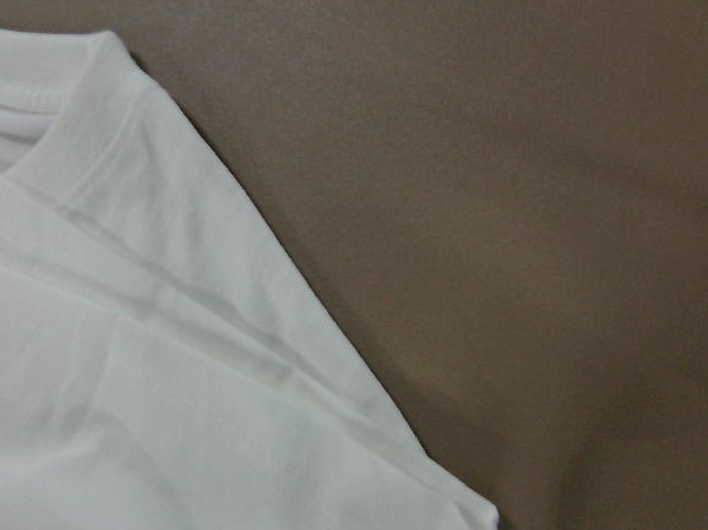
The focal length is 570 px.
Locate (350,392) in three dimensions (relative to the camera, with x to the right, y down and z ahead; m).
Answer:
(-0.001, 0.037, 0.164)

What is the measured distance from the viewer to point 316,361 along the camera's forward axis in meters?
0.167

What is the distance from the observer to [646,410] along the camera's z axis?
0.479 ft

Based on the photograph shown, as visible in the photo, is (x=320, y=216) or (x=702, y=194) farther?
(x=320, y=216)

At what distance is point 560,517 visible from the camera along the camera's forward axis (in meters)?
0.150

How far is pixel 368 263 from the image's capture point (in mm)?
167

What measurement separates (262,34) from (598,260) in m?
0.122

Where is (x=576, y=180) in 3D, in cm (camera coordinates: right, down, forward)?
(6.1, -2.3, 15.3)

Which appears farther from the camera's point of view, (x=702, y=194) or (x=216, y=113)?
(x=216, y=113)

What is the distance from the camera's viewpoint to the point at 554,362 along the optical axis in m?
0.152

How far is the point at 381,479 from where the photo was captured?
0.524ft

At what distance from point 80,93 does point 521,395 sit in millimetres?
168

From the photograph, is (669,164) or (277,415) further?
(277,415)

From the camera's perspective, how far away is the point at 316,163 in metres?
0.173

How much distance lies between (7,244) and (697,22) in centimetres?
22.2

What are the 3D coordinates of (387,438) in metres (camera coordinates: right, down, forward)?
(0.010, 0.049, 0.160)

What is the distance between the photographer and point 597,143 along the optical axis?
0.153m

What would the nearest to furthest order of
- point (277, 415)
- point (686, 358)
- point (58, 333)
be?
point (686, 358) < point (277, 415) < point (58, 333)

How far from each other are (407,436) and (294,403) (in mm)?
34

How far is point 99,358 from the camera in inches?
7.23

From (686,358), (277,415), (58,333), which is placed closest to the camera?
(686,358)

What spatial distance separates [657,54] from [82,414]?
202 mm
